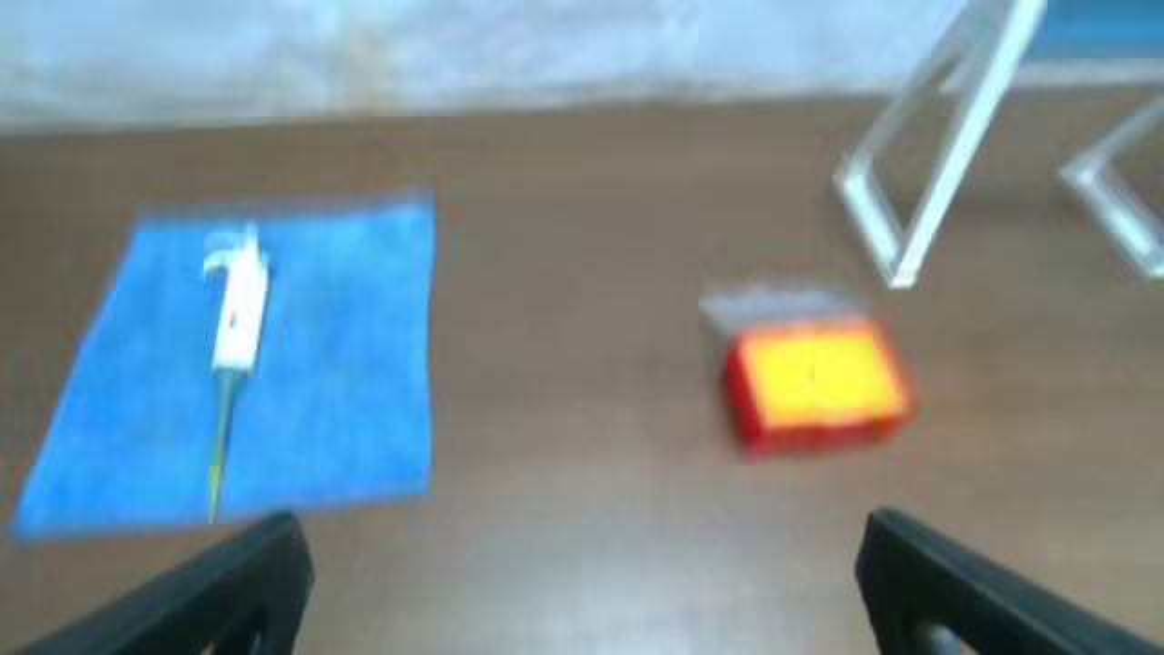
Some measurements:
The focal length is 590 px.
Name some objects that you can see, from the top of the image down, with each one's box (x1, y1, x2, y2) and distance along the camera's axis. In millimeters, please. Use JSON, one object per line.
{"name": "white metal frame", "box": [835, 0, 1046, 289], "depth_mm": 438}
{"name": "white metal frame", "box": [1060, 96, 1164, 278], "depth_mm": 648}
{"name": "blue cloth", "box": [15, 196, 435, 537], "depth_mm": 478}
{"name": "red and yellow box", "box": [724, 318, 913, 453], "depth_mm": 453}

